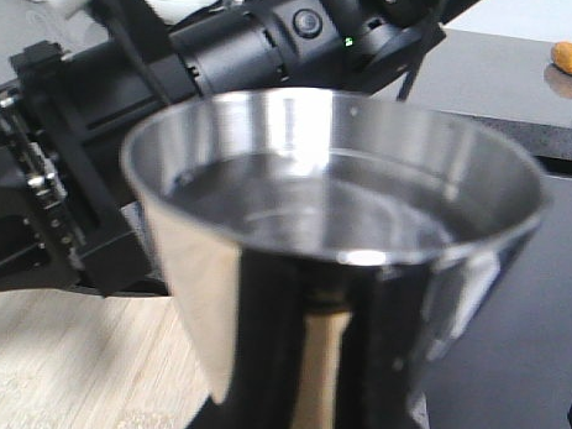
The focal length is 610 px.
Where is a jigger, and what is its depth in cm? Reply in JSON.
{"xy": [336, 230], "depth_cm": 11.3}
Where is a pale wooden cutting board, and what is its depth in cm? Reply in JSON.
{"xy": [48, 397], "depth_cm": 23.7}
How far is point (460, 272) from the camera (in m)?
0.062
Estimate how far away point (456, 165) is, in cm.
10.5
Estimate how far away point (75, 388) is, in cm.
24.2
